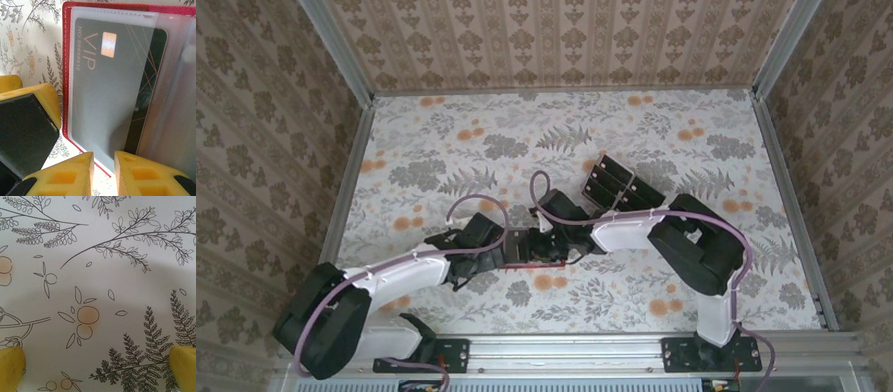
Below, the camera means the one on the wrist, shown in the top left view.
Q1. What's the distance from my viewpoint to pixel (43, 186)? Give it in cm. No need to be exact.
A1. 6

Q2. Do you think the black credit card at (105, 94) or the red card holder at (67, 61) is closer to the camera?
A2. black credit card

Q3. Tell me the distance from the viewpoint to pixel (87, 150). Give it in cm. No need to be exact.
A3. 13

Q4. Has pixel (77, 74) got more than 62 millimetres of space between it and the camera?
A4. yes

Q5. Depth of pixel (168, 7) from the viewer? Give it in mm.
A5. 63

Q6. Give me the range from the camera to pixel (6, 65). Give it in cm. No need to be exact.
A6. 23

